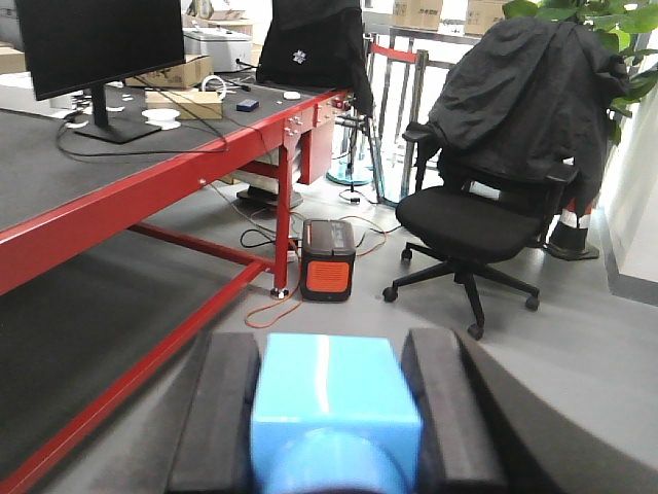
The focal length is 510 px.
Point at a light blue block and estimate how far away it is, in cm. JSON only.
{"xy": [336, 422], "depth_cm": 8.2}
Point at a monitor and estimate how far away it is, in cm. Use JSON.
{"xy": [80, 43], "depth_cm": 127.4}
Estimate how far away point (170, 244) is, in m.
2.441
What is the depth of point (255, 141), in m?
1.604
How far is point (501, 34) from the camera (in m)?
2.027
